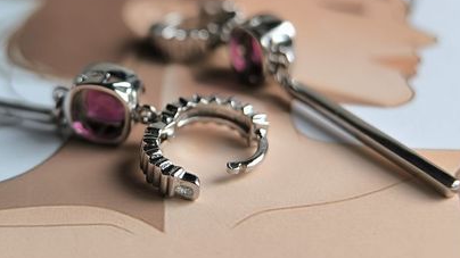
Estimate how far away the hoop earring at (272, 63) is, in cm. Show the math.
Opposite edges: (149, 28), (459, 184)
True size: about 4.8 cm
Apparent size = sqrt((459 - 149)^2 + (184 - 28)^2) = 347 px
Focal length: about 590 px
Depth = focal length * true size / apparent size = 590 * 4.8 / 347 = 8.2 cm
